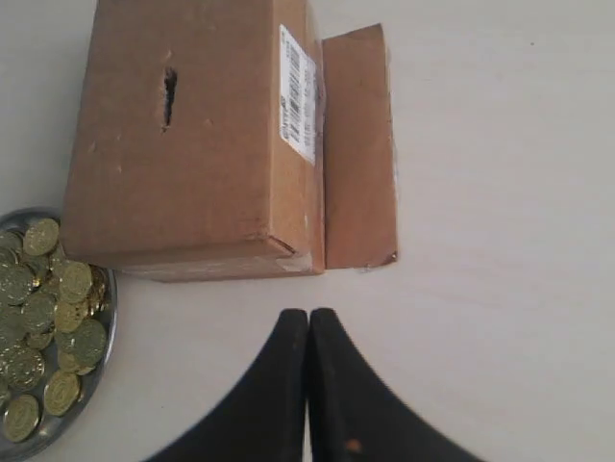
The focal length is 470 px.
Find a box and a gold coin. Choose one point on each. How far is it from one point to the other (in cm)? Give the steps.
Box: at (197, 177), depth ≈ 25.9 cm
Gold coin: at (62, 389), depth ≈ 35.9 cm
Gap across the image ≈ 19.5 cm
Depth gap = 35.9 - 25.9 = 10.0 cm
Total distance = sqrt(gap across the image^2 + depth gap^2) = sqrt(19.5^2 + 10.0^2) = 21.9 cm
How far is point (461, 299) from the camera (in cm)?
29.8
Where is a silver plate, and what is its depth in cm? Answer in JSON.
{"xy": [52, 427], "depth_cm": 35.5}
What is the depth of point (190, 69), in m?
0.285
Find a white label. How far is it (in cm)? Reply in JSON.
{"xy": [298, 67], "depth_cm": 29.8}
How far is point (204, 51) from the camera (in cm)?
28.6
